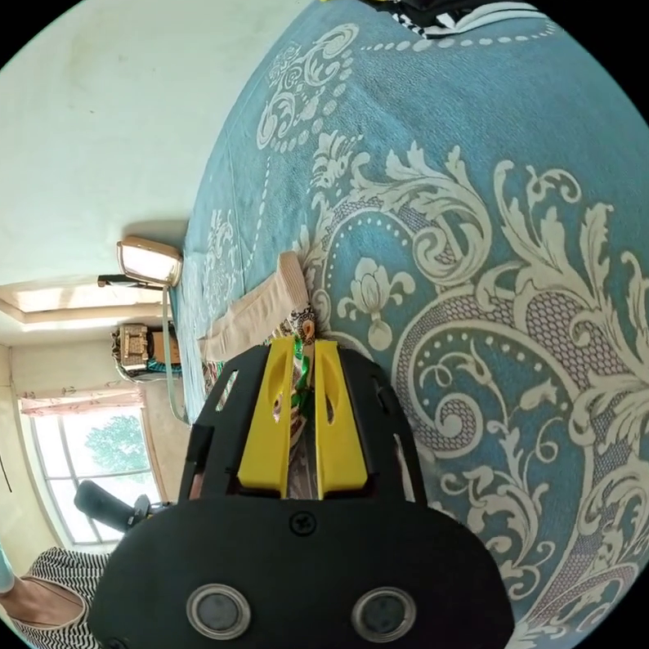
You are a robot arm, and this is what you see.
Depth reading at the surface at (x=421, y=345)? 157 millimeters.
I need the actual distance from the surface at (x=421, y=345) to the surface at (x=116, y=423), not the on-screen one. 5057 millimeters.
The surface at (x=116, y=423) or the surface at (x=413, y=217), farther from camera? The surface at (x=116, y=423).
